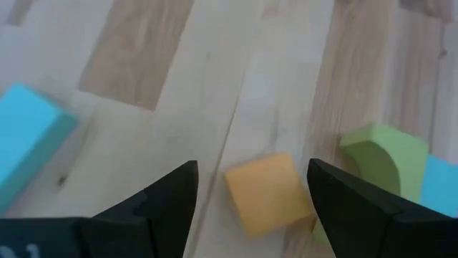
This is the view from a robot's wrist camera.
Lining the jaws up with the light green arch block at pixel (383, 161) requires a translation of 63 mm to the right and 3 mm up.
Seen from the gripper's frame, the fingertips reach the light blue block at pixel (440, 182) by moving 98 mm to the right, 11 mm down and 7 mm forward.
To bring the fingertips to the orange block at pixel (268, 193), the gripper must move 8 mm to the right, 16 mm down and 4 mm forward.
